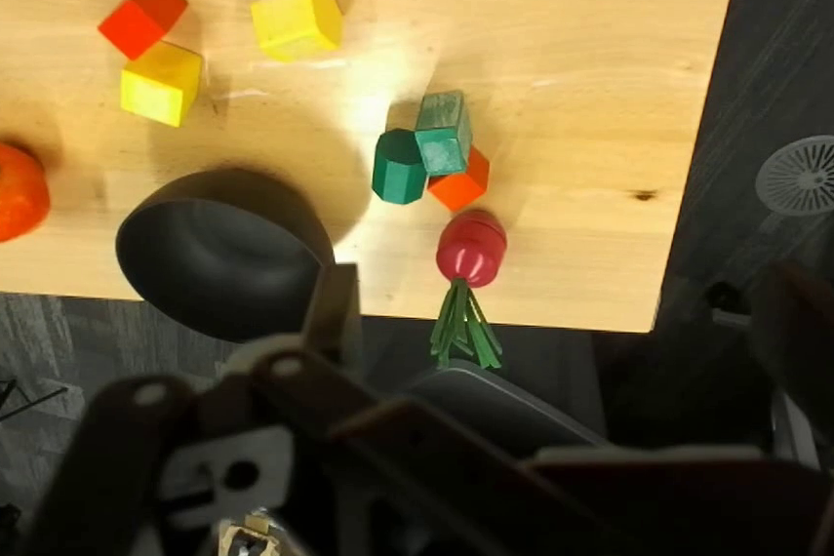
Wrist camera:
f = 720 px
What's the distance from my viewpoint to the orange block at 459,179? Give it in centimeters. 49
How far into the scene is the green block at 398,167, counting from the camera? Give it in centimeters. 48
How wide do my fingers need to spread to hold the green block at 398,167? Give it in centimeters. 3
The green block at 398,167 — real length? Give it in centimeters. 5
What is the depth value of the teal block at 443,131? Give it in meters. 0.45
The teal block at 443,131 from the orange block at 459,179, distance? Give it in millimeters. 49
